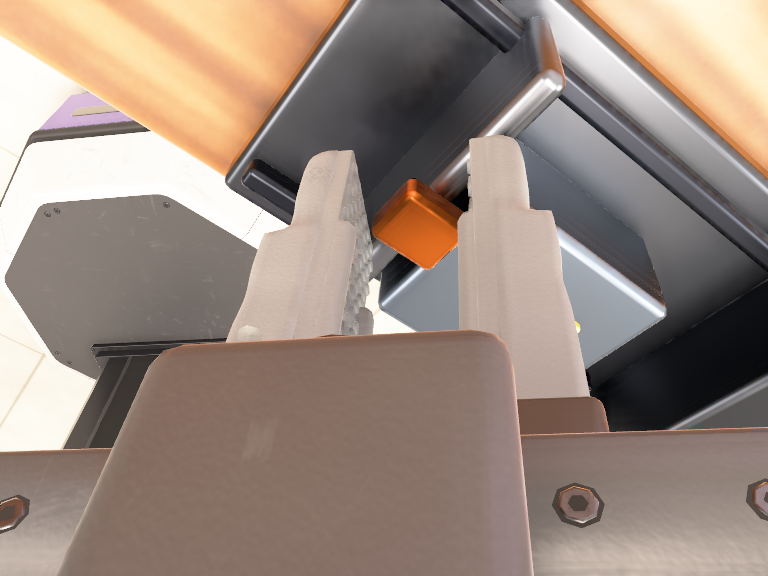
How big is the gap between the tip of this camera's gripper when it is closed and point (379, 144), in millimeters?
38

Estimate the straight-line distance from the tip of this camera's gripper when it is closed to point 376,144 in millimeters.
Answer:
38

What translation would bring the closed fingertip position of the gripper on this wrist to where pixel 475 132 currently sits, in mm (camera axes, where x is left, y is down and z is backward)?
(-12, -13, 5)

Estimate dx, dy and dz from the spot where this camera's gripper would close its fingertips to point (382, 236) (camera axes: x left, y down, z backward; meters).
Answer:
(0.008, 0.009, 0.000)

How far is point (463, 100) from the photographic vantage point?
17.0 cm

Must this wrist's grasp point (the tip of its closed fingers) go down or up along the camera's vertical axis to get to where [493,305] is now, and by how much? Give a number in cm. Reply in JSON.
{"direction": "down", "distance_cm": 2.3}

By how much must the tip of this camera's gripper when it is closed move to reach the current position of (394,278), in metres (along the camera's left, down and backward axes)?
(0.005, 0.018, -0.026)

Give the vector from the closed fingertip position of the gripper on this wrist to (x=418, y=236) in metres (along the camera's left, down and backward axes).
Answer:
(0.000, 0.009, 0.001)

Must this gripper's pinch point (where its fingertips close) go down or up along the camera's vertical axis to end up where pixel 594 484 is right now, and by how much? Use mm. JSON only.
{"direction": "down", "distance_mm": 40}

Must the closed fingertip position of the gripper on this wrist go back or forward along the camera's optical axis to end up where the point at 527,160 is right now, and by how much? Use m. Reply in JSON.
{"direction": "forward", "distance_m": 0.020}

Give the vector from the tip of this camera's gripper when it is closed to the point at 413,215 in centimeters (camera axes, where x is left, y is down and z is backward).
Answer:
(0.1, 0.5, 0.4)

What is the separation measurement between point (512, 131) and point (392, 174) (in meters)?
0.049

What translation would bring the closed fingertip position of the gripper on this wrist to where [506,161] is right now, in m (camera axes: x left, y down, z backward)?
(-0.016, -0.004, 0.022)

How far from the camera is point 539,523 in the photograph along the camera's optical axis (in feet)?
0.216

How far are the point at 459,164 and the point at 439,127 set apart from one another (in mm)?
26

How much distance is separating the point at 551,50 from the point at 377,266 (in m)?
0.065

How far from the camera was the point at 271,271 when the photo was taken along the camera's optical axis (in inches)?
4.67

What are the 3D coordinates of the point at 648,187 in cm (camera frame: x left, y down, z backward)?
(-7.3, -2.8, -19.1)

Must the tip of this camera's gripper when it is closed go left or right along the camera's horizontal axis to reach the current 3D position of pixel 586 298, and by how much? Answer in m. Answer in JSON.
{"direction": "right", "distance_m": 0.044}

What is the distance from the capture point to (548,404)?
0.284 feet
